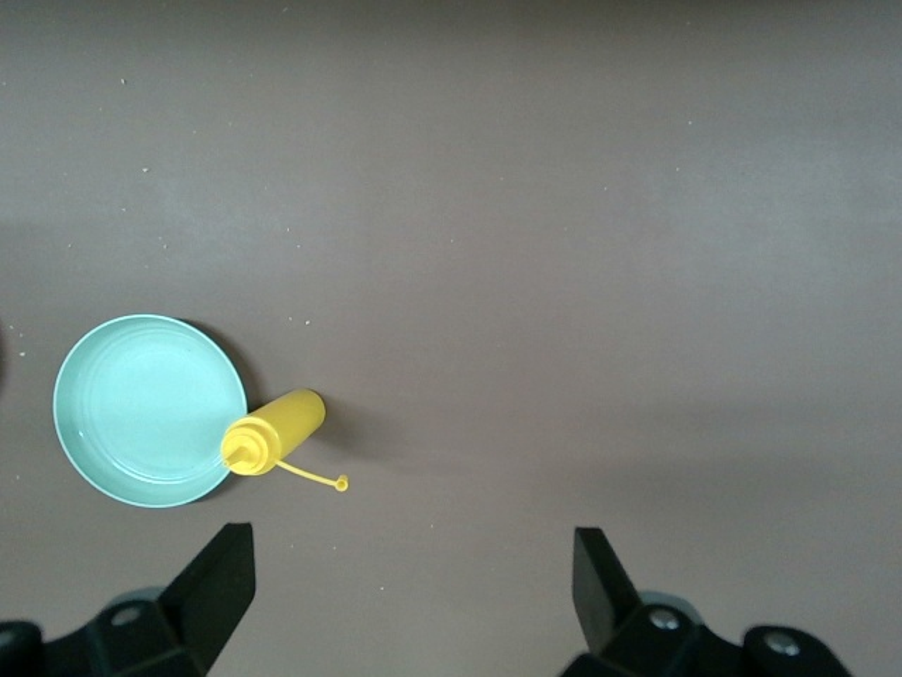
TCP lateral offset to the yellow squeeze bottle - left: 134 mm
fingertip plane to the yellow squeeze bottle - 249 mm
